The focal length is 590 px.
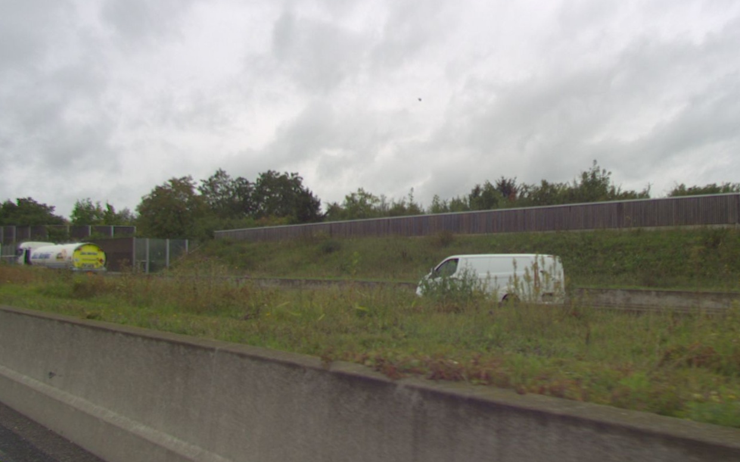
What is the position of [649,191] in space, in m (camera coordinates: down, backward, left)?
(-2.19, -32.16, -15.76)

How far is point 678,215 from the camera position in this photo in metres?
28.7

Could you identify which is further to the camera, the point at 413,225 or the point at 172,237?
the point at 172,237

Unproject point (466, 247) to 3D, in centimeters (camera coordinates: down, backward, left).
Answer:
(101, -3571, -591)

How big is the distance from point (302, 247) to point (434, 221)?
13.7m

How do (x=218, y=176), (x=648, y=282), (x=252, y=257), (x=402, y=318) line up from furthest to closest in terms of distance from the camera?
(x=218, y=176) > (x=252, y=257) > (x=648, y=282) > (x=402, y=318)

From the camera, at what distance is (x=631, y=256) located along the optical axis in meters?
27.5

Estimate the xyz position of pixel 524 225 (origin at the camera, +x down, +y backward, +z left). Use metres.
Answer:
(-0.29, -35.44, -9.42)

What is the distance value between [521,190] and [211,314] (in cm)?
3334

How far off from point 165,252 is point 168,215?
382 inches

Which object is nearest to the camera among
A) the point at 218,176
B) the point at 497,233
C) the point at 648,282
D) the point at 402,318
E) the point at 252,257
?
the point at 402,318

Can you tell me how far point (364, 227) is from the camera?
46692 mm

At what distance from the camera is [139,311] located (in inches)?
300

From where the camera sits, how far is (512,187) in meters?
43.3

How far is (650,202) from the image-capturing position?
2985 centimetres

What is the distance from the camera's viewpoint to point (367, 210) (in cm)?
5150

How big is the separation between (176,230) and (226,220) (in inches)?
437

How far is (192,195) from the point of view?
72046 millimetres

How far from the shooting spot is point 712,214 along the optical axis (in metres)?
27.6

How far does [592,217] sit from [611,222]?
114 centimetres

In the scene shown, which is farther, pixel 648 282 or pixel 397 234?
pixel 397 234

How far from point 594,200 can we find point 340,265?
704 inches

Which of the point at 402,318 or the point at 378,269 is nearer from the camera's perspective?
the point at 402,318
